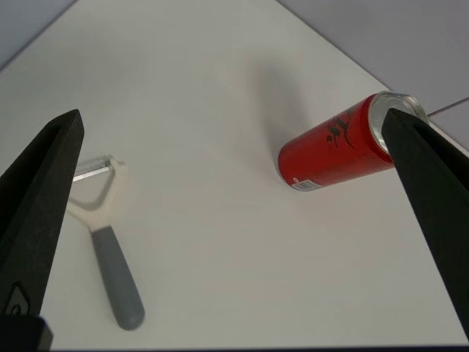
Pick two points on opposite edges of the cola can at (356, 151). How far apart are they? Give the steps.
Actual size ≈ 5.3 cm
Edges: (336, 115), (369, 174)
Size in the image = √((369 − 336)² + (174 − 115)²) = 68 px
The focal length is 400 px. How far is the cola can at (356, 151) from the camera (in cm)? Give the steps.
Distance = focal length × actual size ÷ size in the image = 400 × 5.3 ÷ 68 = 31.2 cm
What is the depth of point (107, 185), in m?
0.365
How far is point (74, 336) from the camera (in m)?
0.321
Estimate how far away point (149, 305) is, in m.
0.344
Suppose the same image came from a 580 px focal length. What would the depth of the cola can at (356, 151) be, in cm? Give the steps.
Distance = focal length × actual size ÷ size in the image = 580 × 5.3 ÷ 68 = 45.2 cm
